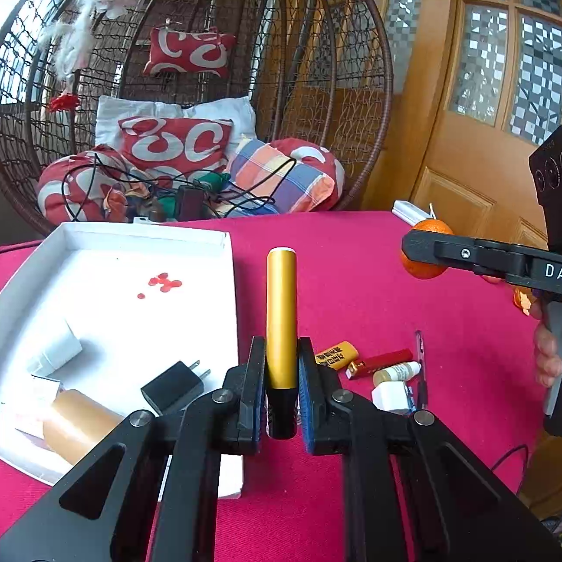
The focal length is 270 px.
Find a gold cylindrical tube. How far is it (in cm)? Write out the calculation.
Position in the image: (281, 310)
Opposite edges: (265, 343), (296, 343)
Span in pixels = 296 - 265 = 31 px
Physical span ≈ 1.2 cm
Distance = focal length · physical span / span in pixels = 270 · 1.2 / 31 = 10.5 cm
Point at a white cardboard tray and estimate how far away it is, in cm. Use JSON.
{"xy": [118, 241], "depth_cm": 31.3}
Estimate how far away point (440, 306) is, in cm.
36.8
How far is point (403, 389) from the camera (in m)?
0.202
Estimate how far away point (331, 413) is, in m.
0.076
